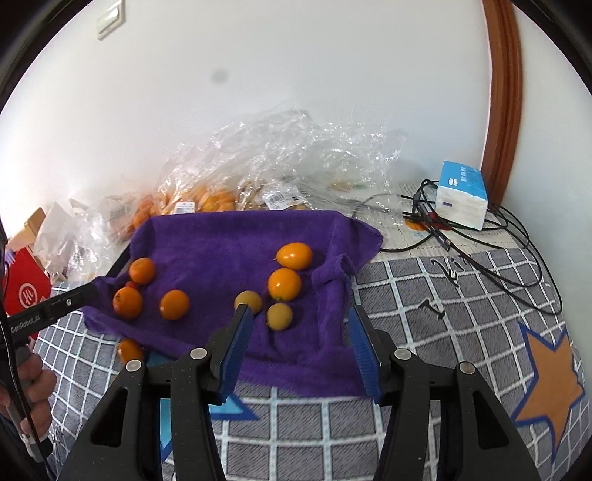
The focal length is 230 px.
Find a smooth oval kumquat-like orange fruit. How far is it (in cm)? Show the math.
Position in the image: (284, 284)
Edges: (267, 284), (301, 284)
Size in pixels = 301 - 267 = 34 px
Actual size: about 3.4 cm
Distance from the camera = focal length * actual size / size in pixels = 230 * 3.4 / 34 = 23.0 cm
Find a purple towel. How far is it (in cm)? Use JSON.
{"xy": [217, 256], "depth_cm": 29.6}
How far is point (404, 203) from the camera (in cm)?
35.0
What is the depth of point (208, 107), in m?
0.340
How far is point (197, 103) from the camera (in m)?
0.332
